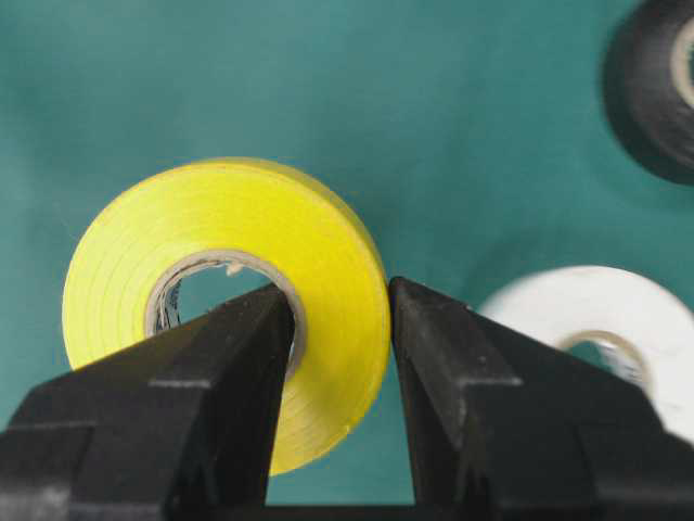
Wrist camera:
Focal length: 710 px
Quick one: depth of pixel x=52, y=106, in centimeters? Around 22.1 cm.
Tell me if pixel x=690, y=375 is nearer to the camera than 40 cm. yes
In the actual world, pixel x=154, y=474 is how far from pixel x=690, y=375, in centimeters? Approximately 18.3 cm.
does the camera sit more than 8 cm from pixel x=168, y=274 yes
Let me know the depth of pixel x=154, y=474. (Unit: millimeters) Estimated at 79 mm.
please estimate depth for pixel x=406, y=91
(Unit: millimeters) Roughly 229 mm.
